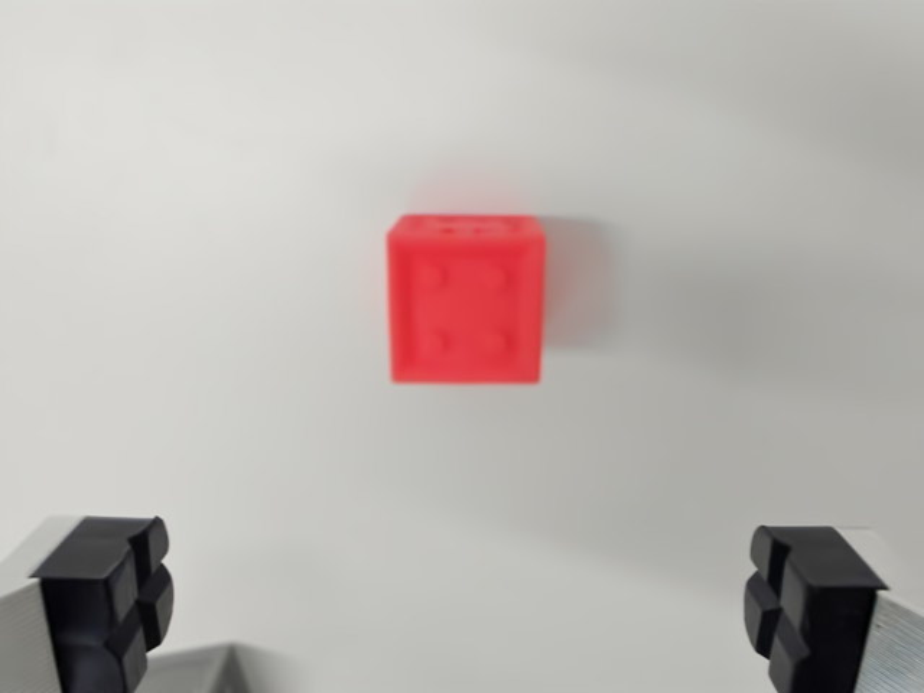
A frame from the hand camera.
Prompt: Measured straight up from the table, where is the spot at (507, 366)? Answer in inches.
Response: 2.0

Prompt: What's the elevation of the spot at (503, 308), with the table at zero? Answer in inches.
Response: 2.0

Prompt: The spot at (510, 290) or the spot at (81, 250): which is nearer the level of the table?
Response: spot at (81, 250)

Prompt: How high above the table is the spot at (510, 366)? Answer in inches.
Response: 2.0

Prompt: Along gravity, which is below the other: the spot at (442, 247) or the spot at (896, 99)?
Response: spot at (896, 99)

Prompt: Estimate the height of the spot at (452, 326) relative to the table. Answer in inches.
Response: 2.0

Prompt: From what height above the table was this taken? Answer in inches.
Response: 11.7

